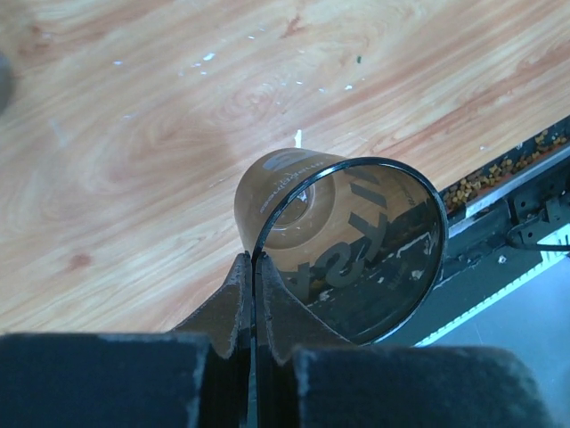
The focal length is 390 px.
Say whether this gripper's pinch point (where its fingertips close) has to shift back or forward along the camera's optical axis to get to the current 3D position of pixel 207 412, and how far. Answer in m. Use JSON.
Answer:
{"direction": "back", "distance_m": 0.114}

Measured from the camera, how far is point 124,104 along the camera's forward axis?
11.59 inches

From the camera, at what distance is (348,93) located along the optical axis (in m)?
0.351

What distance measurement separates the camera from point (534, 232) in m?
0.451

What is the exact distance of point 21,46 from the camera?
26.4 centimetres

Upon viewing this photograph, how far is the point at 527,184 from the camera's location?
44.0 cm

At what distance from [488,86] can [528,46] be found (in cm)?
5.8

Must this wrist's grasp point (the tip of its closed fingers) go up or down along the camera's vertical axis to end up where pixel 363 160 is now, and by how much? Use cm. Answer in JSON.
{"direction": "up", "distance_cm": 3.8}

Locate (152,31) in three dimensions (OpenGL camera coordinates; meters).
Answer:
(-0.102, 0.140, -0.289)

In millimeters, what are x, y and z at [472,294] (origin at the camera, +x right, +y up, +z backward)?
(212, -92, -451)

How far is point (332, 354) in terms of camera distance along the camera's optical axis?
0.110 feet

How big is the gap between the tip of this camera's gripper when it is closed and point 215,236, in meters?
0.201

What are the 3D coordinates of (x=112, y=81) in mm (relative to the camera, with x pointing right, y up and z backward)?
(-133, 102, -288)

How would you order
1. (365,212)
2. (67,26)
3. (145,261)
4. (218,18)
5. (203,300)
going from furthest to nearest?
(203,300) → (145,261) → (218,18) → (67,26) → (365,212)

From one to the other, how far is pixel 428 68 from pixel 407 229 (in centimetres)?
25.2

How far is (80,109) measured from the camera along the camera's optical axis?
0.935 feet

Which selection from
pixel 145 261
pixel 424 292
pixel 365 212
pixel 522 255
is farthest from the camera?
pixel 522 255

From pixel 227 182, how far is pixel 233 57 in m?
0.103

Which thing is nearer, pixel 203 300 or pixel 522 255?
pixel 203 300

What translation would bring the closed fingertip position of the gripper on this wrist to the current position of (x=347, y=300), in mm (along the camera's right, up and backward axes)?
(40, -21, -30)

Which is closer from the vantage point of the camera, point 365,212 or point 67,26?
point 365,212

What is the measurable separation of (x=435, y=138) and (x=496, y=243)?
0.150 metres

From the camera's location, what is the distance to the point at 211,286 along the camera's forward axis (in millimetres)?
353

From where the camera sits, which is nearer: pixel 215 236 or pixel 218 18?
pixel 218 18

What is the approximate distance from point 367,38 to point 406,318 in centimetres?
26.7

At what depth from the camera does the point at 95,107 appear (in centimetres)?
28.8
